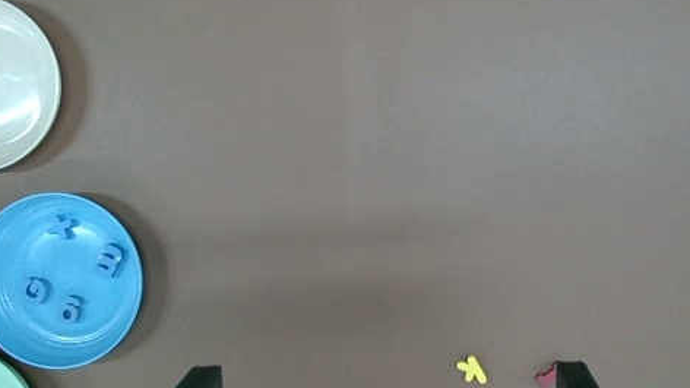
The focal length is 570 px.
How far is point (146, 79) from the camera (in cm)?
64.2
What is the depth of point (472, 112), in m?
0.62
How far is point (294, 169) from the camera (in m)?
0.64
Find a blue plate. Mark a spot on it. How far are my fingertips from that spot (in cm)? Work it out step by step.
Where the fingertips would meet: at (390, 374), depth: about 16.4 cm
Blue plate: at (54, 271), depth: about 64.6 cm
Ahead = object depth - fingertip depth = 64.6 - 16.4 = 48.2 cm
Right of the fingertips: about -41.8 cm
Down from the fingertips: about 6.0 cm
Total distance = sqrt(ahead^2 + right^2 + down^2) = sqrt(48.2^2 + (-41.8)^2 + 6.0^2) = 64.1 cm
